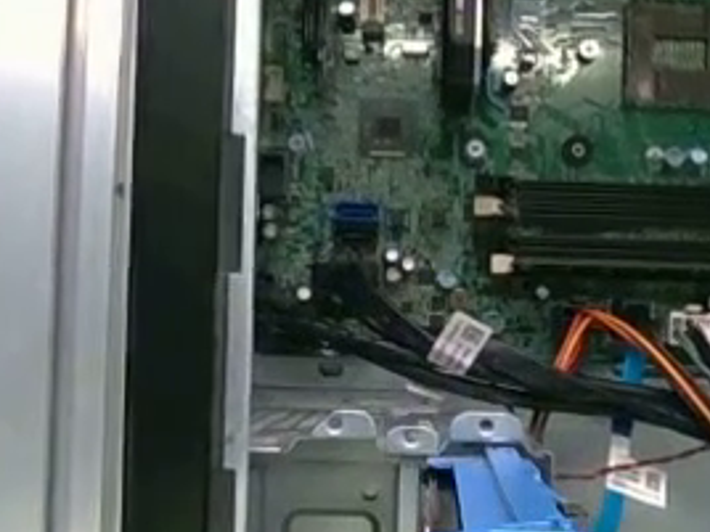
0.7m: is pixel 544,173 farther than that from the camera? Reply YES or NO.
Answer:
NO.
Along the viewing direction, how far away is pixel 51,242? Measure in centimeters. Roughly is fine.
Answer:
42
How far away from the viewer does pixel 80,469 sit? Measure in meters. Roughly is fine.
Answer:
0.41
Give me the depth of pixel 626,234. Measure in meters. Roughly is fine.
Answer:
0.38
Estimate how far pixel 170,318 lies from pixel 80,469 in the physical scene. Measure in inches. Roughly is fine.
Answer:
8
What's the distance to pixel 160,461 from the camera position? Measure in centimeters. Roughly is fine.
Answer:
23
